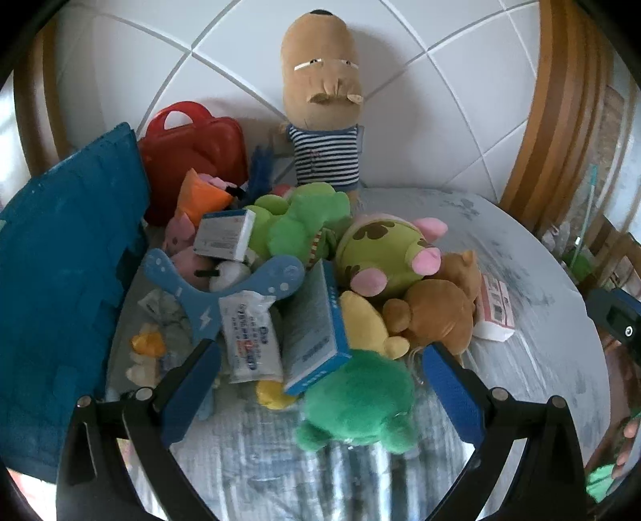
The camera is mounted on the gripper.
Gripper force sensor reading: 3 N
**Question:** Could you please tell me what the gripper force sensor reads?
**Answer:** It reads 3 N.

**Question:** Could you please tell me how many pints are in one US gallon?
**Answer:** There are eight US pints in one US gallon.

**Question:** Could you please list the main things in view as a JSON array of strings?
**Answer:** ["plush toys", "brown doll", "red case with a handle", "blue plastic basket", "small boxes", "white packet", "round table", "tiled wall", "black gripper jaws"]

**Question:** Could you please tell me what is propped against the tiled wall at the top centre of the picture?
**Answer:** It is a brown doll with a rounded head.

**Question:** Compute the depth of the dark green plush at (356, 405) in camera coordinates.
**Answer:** 21.9 cm.

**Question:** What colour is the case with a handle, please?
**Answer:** The case with a handle is red.

